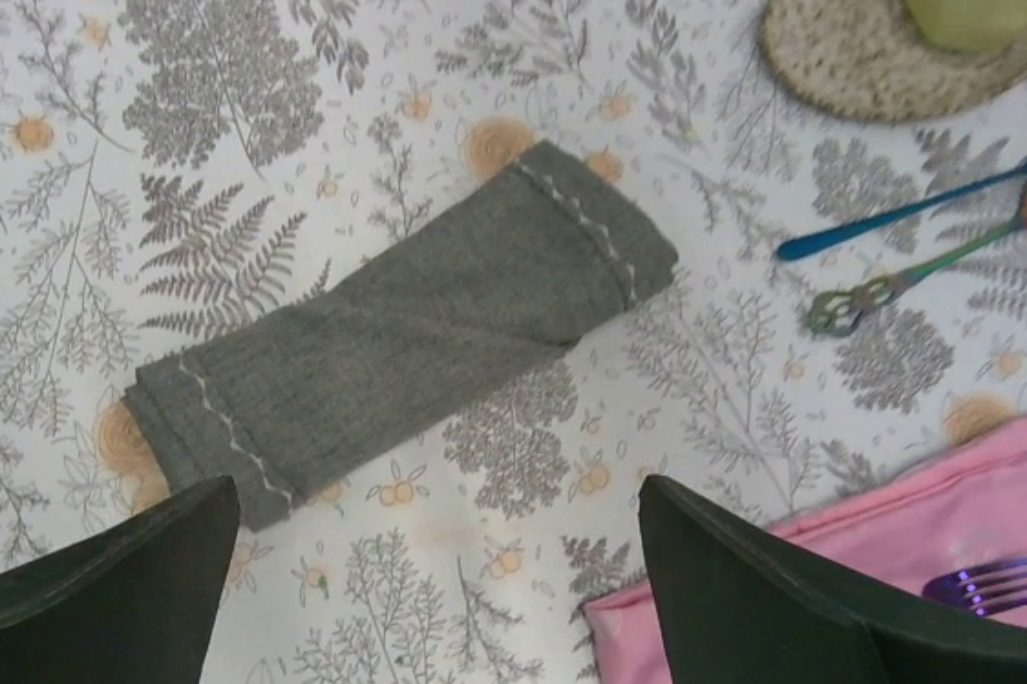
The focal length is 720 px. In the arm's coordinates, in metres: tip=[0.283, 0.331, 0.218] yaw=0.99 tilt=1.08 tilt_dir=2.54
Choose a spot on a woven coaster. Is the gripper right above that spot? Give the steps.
Woven coaster: pixel (841, 41)
Where the gripper would land: (430, 529)
Gap right in the picture ≈ 0.228 m
Gap up in the picture ≈ 0.265 m
Picture right, in the arm's axes = (cos(yaw), sin(yaw)) = (cos(0.99), sin(0.99)) = (0.549, 0.836)
Picture up, in the arm's axes = (-sin(yaw), cos(yaw)) = (-0.836, 0.549)
Move = gap right · picture right + gap up · picture up = 0.228 · (0.549, 0.836) + 0.265 · (-0.836, 0.549) = (-0.096, 0.336) m
New position = tip + move = (0.283, 0.331) + (-0.096, 0.336) = (0.187, 0.667) m
Distance to move = √((-0.096)² + 0.336²) = 0.349 m
Lined up (within 0.02 m)? 0.349 ≥ 0.02, so no
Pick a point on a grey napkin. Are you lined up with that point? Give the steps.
Grey napkin: pixel (298, 397)
Where the gripper would land: (430, 529)
Gap right in the picture ≈ -0.060 m
Gap up in the picture ≈ 0.056 m
Picture right, in the arm's axes = (cos(yaw), sin(yaw)) = (cos(0.99), sin(0.99)) = (0.549, 0.836)
Picture up, in the arm's axes = (-sin(yaw), cos(yaw)) = (-0.836, 0.549)
Move = gap right · picture right + gap up · picture up = -0.060 · (0.549, 0.836) + 0.056 · (-0.836, 0.549) = (-0.080, -0.019) m
New position = tip + move = (0.283, 0.331) + (-0.080, -0.019) = (0.203, 0.312) m
Distance to move = √((-0.080)² + (-0.019)²) = 0.082 m
Lined up (within 0.02 m)? 0.082 ≥ 0.02, so no
